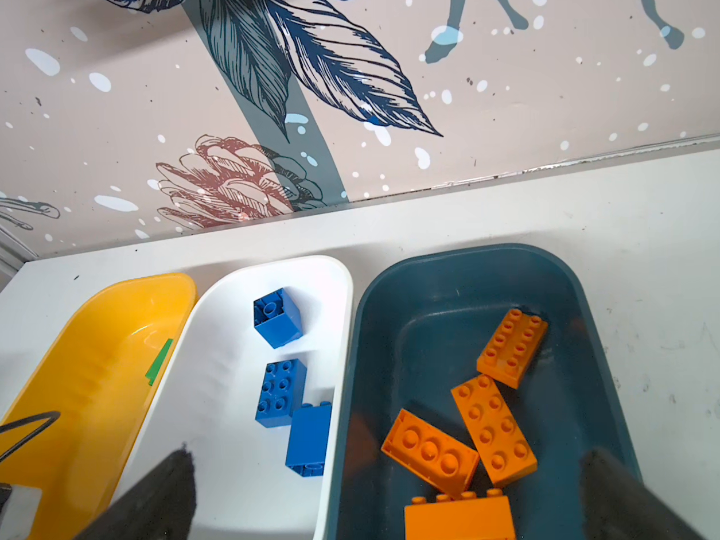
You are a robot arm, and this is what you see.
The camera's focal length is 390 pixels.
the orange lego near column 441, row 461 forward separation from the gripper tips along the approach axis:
4.5 inches
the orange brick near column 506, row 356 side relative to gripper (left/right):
Right
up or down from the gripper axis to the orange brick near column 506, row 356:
Down
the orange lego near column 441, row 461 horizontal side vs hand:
Right
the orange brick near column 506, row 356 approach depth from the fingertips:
6.3 inches
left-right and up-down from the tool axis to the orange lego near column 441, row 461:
Right: 1.5 inches, down: 6.1 inches
